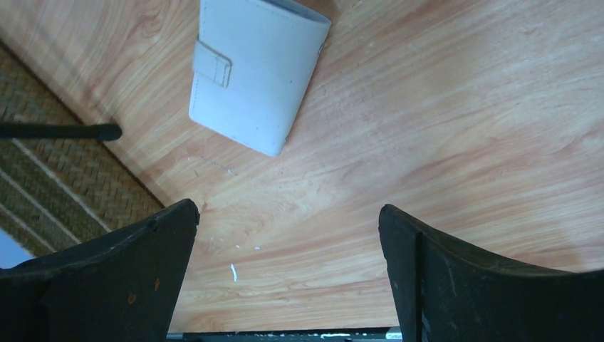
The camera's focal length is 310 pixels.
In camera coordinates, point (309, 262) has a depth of 313 millimeters.
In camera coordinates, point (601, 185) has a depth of 177 millimeters.
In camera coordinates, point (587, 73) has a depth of 153 millimeters.
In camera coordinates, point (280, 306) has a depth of 380 millimeters.
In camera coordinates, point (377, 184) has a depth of 234 millimeters.
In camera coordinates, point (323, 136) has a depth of 230 millimeters.
